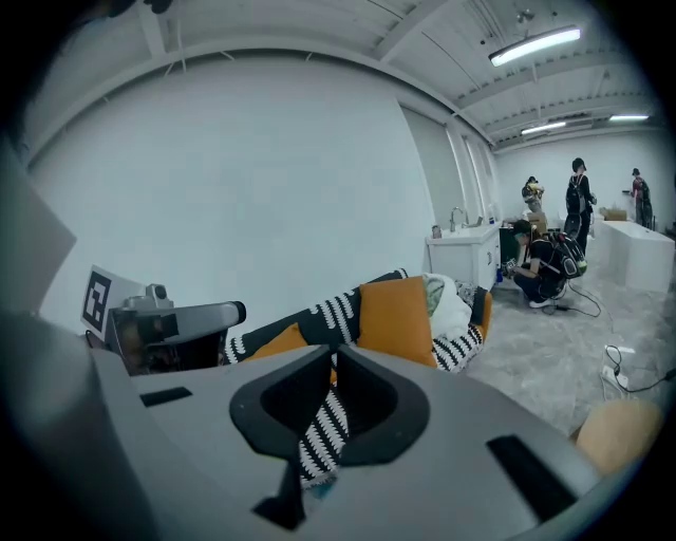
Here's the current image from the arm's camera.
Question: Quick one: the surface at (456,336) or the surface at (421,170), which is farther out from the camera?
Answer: the surface at (421,170)

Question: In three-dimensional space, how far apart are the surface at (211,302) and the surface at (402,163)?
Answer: 71.0 inches

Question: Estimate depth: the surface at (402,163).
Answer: 49.6 inches

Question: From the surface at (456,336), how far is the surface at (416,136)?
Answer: 91.8 inches

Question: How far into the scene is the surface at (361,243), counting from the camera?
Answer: 43.3 inches

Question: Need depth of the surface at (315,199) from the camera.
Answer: 37.0 inches

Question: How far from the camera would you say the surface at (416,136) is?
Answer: 64.4 inches

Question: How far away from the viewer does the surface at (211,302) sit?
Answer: 28.4 inches

